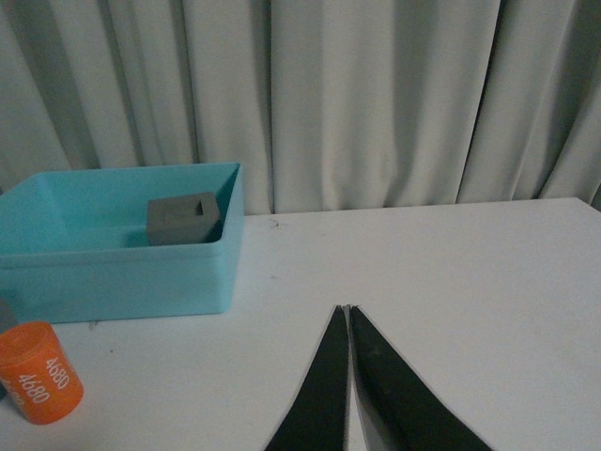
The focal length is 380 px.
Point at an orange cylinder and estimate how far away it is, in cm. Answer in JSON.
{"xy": [38, 376], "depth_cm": 30.0}
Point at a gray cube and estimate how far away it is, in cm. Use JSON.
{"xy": [182, 220], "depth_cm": 46.2}
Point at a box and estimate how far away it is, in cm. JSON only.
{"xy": [84, 281], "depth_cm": 39.7}
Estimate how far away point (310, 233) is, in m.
0.587
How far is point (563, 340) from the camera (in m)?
0.393
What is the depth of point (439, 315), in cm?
43.2
